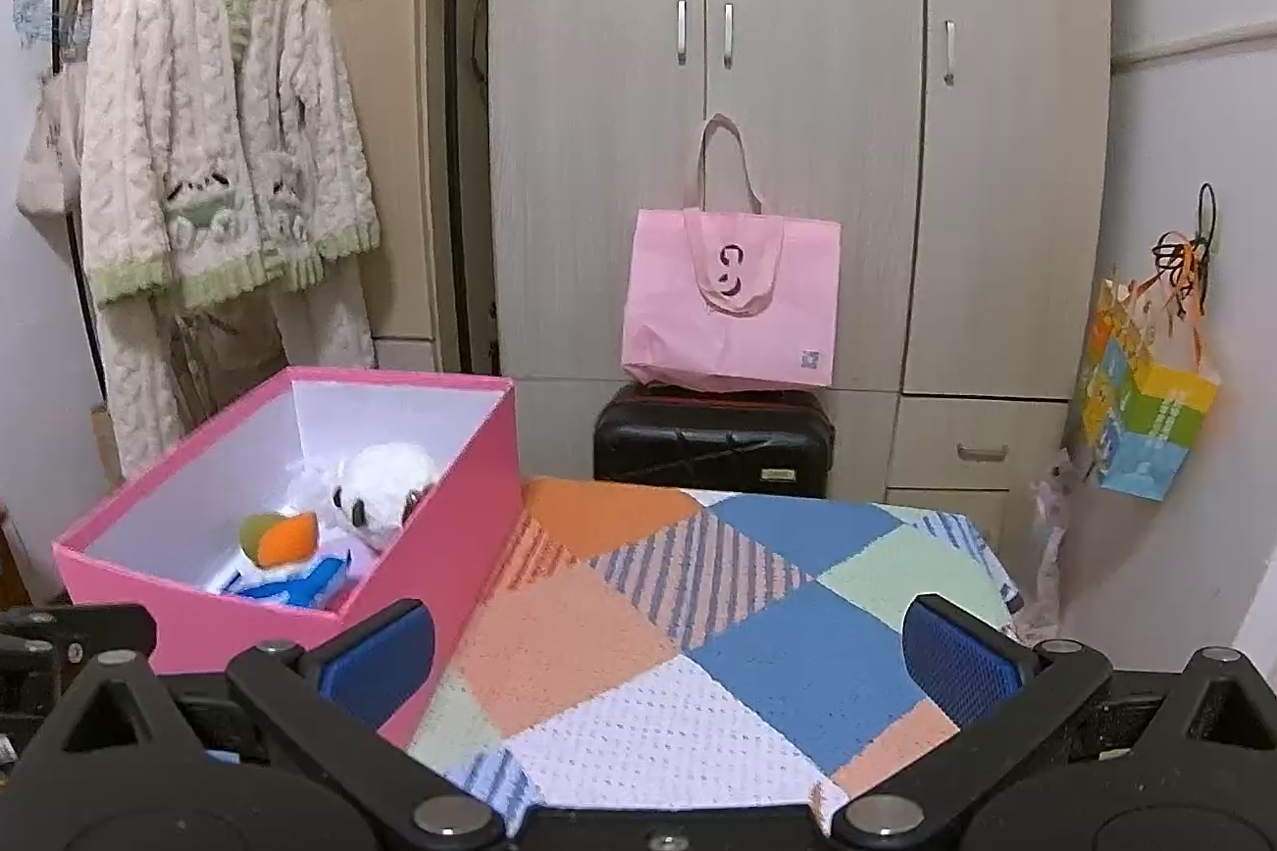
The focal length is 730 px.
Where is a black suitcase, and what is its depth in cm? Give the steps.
Pixel: (714, 442)
Edges: (594, 426), (833, 443)
Span in the image = sqrt((833 - 594)^2 + (443 - 426)^2) = 240 px
Real span: about 35.2 cm
Distance from the camera = focal length * real span / span in the image = 730 * 35.2 / 240 = 107.1 cm
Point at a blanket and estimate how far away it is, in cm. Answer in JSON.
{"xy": [729, 643], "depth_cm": 43.2}
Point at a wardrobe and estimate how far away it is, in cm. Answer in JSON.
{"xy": [778, 55], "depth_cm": 101.1}
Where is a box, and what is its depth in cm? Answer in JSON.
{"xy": [444, 545], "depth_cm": 39.5}
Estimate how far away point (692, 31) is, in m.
1.004
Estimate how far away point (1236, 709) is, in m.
0.064
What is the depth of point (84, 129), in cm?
69.5
